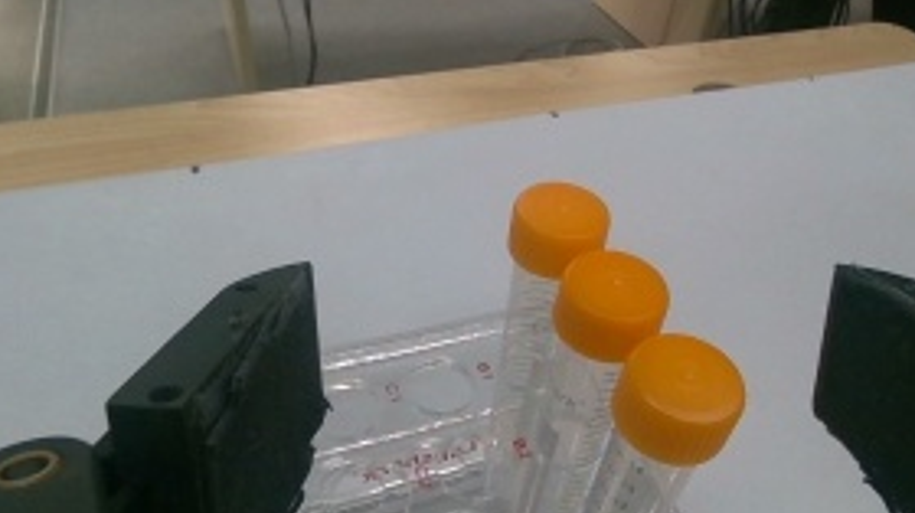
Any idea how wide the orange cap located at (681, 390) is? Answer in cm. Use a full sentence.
The true width of the orange cap located at (681, 390) is 2cm.

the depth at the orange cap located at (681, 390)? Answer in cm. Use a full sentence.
Along the camera's viewing axis, the orange cap located at (681, 390) is 12cm out.

